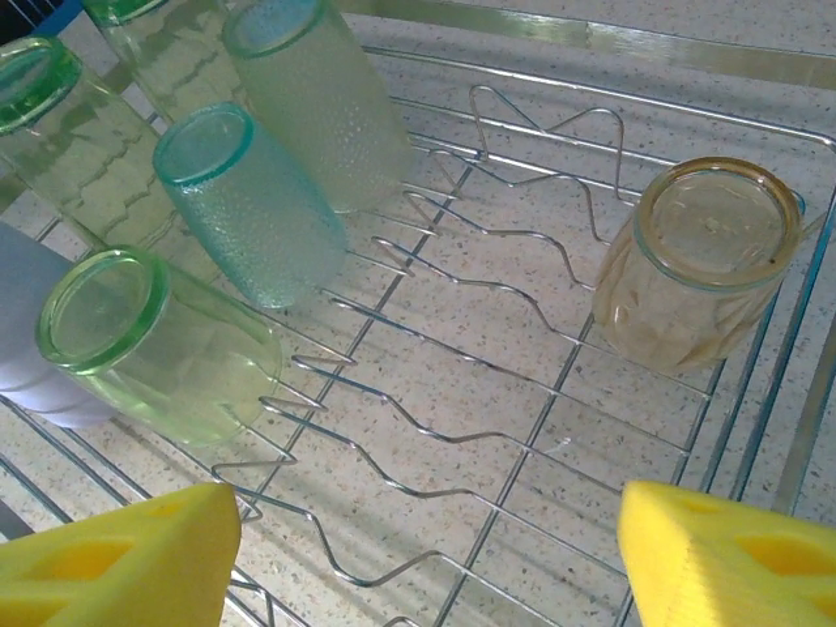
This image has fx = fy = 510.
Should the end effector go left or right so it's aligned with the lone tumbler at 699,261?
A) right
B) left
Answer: A
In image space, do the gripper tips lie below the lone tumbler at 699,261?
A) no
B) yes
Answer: B
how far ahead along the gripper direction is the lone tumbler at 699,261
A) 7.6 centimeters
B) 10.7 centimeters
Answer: B
